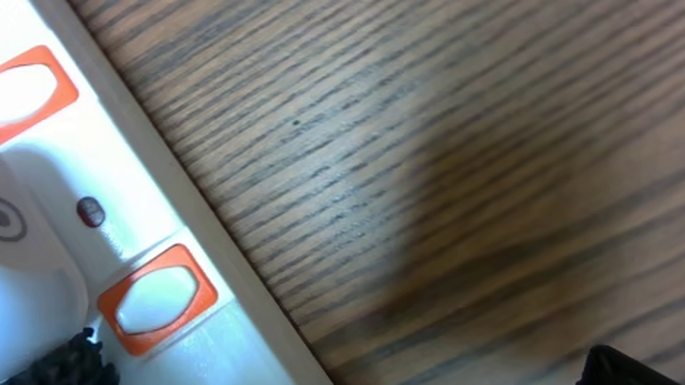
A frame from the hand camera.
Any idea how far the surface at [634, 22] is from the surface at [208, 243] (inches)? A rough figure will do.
4
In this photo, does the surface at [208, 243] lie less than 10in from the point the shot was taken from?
yes
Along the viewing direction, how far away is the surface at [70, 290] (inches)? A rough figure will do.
3
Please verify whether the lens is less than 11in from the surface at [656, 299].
yes
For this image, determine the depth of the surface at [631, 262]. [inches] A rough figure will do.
4
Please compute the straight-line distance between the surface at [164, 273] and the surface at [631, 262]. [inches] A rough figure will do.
4
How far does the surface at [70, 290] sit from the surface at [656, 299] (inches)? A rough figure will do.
5
